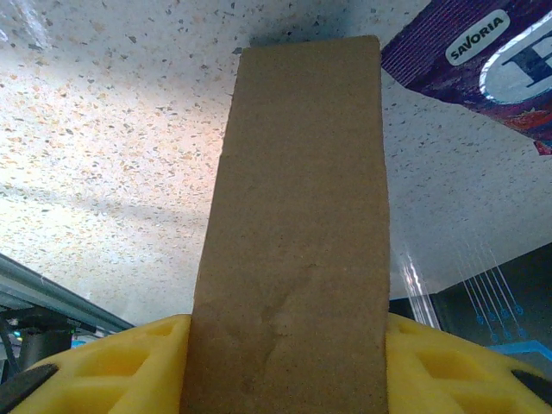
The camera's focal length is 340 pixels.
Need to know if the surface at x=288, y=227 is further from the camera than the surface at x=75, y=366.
yes
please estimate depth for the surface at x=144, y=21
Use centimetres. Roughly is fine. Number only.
12
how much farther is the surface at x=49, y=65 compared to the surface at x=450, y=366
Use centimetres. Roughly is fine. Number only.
6
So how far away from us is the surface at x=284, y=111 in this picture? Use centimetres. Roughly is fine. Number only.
10
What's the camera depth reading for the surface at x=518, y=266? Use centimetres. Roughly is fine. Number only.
60
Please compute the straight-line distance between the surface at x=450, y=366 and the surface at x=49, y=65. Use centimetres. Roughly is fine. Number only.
16
